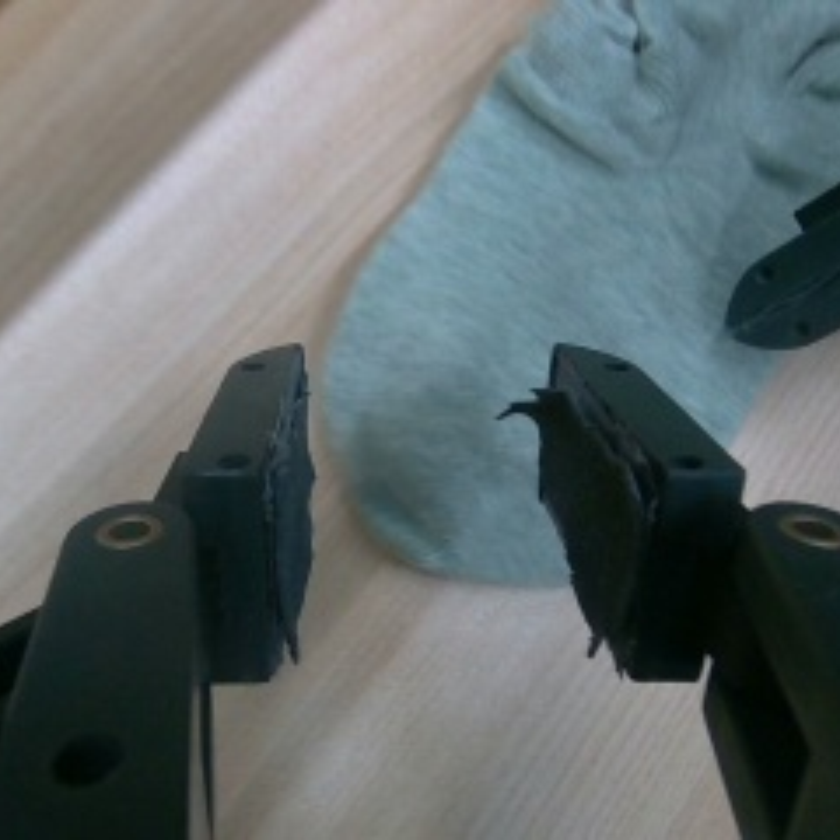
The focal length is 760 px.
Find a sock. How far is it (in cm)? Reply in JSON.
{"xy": [677, 113], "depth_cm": 15.3}
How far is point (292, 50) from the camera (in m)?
0.15
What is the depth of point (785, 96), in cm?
16.1
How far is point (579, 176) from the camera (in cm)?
15.0
